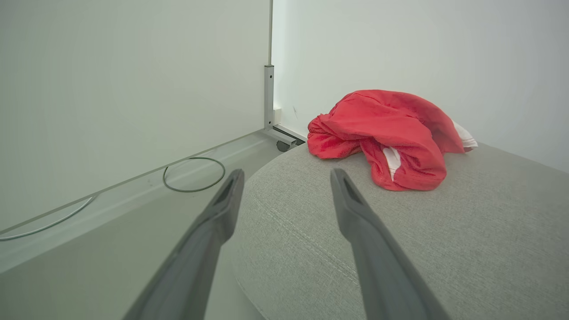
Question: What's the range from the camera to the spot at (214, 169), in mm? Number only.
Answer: 1001

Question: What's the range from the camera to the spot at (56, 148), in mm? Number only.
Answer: 539

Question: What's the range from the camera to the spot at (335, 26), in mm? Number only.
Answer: 787

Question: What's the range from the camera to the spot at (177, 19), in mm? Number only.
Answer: 620

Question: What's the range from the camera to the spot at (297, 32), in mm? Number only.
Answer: 905

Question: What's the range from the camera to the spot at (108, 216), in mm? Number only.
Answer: 713

